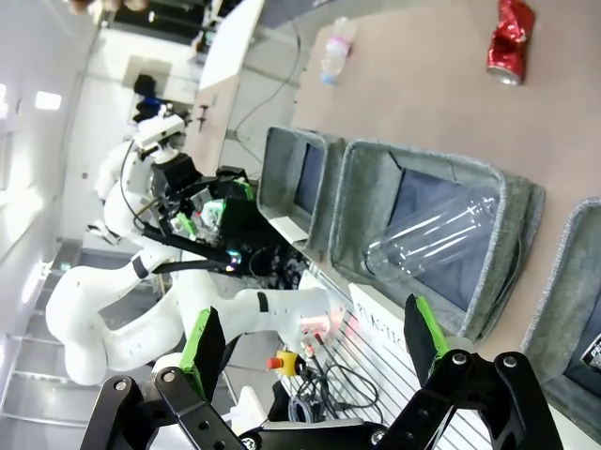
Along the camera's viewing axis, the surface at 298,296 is 85.4 cm out.
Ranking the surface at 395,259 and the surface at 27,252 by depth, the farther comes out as the surface at 27,252.
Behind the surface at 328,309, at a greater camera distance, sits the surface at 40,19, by 125.1 cm.
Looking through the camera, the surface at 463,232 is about 41.0 cm away.
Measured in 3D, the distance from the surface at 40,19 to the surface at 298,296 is 353.2 cm.
